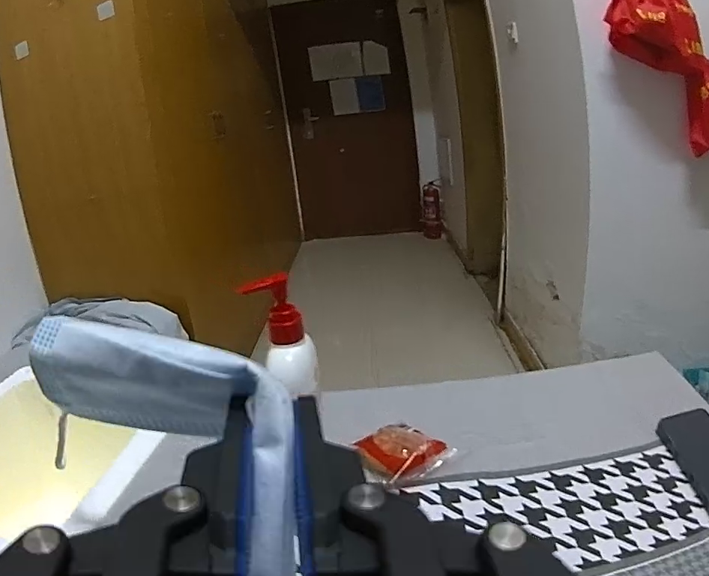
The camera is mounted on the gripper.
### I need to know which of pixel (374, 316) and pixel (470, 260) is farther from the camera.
pixel (470, 260)

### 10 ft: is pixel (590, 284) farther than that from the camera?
No.

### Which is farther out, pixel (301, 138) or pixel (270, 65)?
pixel (301, 138)

